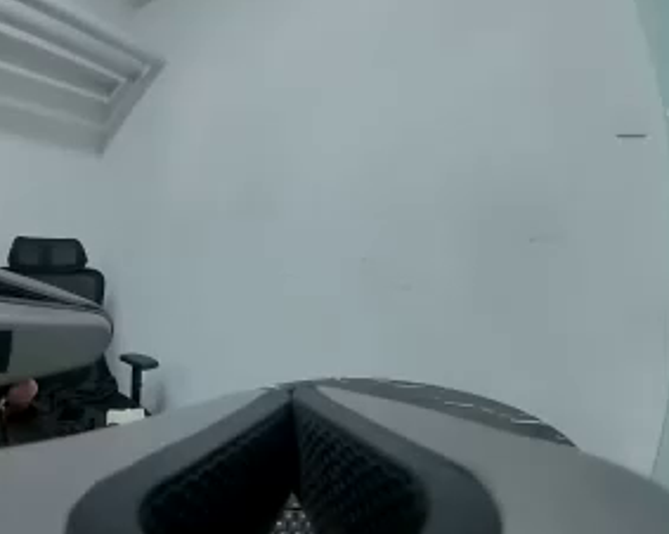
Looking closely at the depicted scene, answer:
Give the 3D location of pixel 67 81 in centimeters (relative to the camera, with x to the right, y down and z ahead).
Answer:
(-145.7, -99.0, 146.4)

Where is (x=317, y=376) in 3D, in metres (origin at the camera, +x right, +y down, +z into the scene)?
(-0.051, 0.369, 1.189)

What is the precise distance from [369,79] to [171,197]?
100.1cm

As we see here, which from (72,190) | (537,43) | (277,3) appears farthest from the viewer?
(72,190)

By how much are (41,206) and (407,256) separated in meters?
1.866

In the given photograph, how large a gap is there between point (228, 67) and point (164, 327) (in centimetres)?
120.0

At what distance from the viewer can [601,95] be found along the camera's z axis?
2.719ft

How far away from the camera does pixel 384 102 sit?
1086 millimetres

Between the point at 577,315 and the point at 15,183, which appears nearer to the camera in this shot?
the point at 577,315

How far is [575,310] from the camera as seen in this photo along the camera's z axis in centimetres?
88.8

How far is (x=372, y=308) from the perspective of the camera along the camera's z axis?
3.665 ft

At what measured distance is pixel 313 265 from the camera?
1.198m

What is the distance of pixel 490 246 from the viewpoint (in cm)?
97.8

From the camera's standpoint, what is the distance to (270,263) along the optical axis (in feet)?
4.162

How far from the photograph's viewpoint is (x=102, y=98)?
1665 mm

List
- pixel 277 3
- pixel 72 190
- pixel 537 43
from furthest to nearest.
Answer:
1. pixel 72 190
2. pixel 277 3
3. pixel 537 43

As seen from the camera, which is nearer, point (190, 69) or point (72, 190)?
point (190, 69)

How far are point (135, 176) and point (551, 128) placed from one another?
5.848ft

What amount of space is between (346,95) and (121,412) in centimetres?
142.8

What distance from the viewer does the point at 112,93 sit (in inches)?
66.42

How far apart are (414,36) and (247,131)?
2.358 ft

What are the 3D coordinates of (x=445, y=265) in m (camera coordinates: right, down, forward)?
(0.322, 0.000, 1.029)
